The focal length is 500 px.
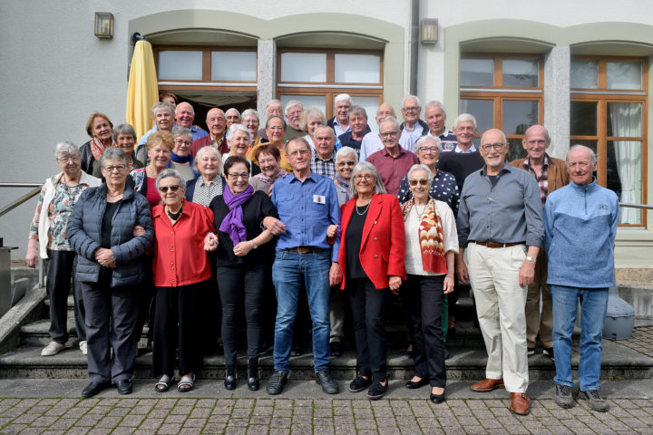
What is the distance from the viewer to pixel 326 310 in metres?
3.85

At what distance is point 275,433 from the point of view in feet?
10.4

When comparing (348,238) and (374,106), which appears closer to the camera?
(348,238)

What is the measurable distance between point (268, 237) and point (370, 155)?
1.42 metres

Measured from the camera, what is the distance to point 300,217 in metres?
3.83

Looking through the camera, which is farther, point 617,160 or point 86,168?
point 617,160

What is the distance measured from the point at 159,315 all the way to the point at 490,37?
20.6 feet

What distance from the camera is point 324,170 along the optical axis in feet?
14.9

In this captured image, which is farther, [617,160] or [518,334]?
[617,160]

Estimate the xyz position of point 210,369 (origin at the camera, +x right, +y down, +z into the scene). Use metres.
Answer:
(-0.96, 1.26, 4.14)

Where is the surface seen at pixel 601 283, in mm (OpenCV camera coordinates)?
(1998, 477, 3639)

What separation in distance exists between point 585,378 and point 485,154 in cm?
183

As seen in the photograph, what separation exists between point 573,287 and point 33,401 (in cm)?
406

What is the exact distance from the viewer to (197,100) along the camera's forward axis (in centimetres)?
777

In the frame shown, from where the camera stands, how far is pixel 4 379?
4141 mm

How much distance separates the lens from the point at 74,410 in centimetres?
353

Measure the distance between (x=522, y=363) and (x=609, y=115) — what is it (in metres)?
6.15

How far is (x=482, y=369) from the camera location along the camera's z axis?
418cm

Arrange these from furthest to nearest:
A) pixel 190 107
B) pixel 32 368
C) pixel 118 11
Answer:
pixel 118 11, pixel 190 107, pixel 32 368

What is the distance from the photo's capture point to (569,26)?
298 inches

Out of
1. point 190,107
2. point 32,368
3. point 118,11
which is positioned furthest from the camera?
point 118,11

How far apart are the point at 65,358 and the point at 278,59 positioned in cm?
533

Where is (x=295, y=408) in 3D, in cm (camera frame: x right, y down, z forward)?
(-22, 136, 357)
